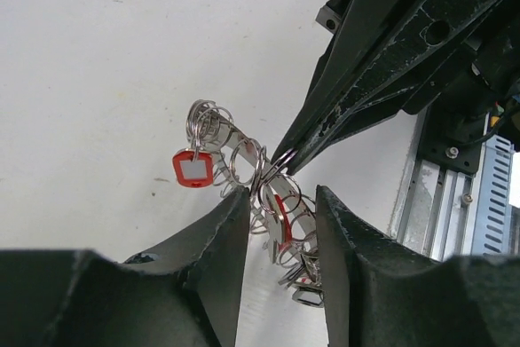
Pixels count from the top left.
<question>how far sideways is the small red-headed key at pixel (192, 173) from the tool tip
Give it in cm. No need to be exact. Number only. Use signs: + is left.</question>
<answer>5</answer>
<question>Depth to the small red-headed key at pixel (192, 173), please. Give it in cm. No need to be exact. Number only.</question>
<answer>20</answer>
